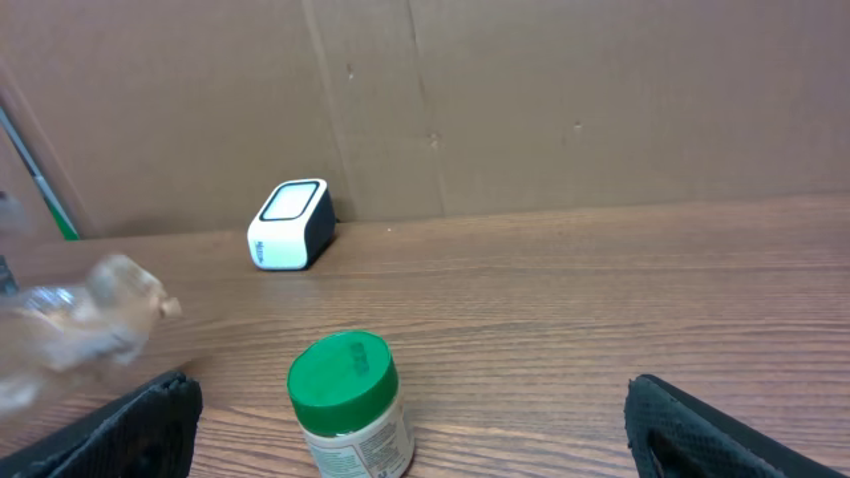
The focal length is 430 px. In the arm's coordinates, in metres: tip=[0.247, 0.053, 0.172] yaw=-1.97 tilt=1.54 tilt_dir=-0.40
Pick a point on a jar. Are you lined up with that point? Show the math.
Jar: at (343, 387)
Spot straight below the gripper: below the picture
Error right in the picture: about -0.064 m
Error up in the picture: about 0.115 m
Picture right, in the arm's axes = (cos(yaw), sin(yaw)) = (cos(-1.97), sin(-1.97)) = (-0.389, -0.921)
Picture up, in the arm's axes = (-sin(yaw), cos(yaw)) = (0.921, -0.389)
Move = error right * picture right + error up * picture up = -0.064 * (-0.389, -0.921) + 0.115 * (0.921, -0.389) = (0.131, 0.014) m
New position = tip + move = (0.247, 0.053) + (0.131, 0.014) = (0.378, 0.067) m
Distance to move = sqrt(0.131^2 + 0.014^2) = 0.132 m
Lined up (within 0.02 m)? 0.132 >= 0.02, so no
